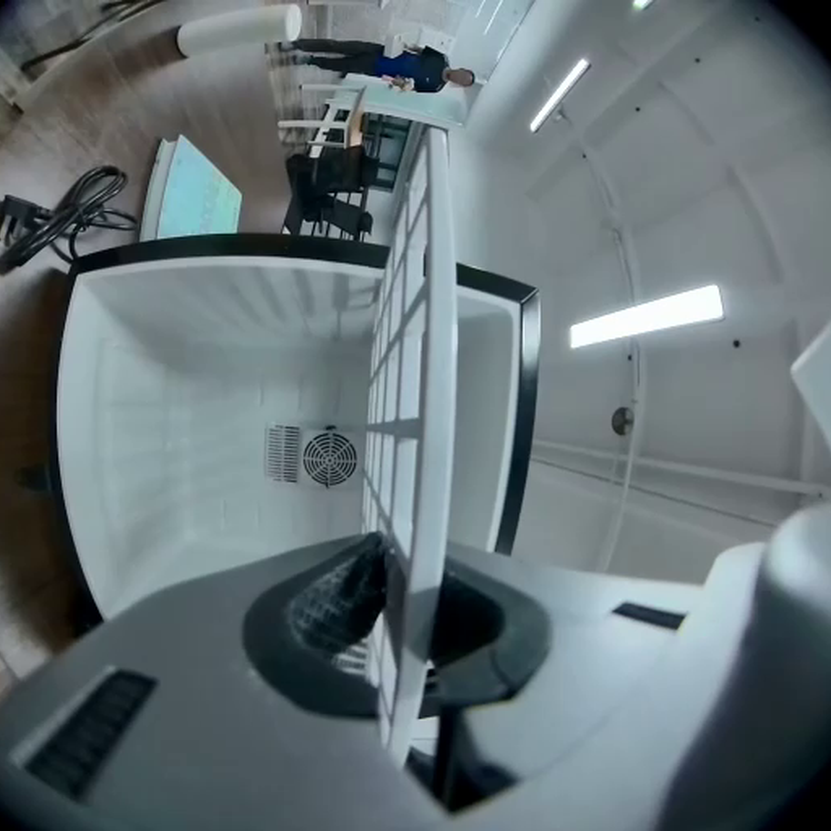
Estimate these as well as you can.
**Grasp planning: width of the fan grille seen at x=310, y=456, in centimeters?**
Approximately 8.1 cm.

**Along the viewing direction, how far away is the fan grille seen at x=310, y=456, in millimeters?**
351 mm or so.

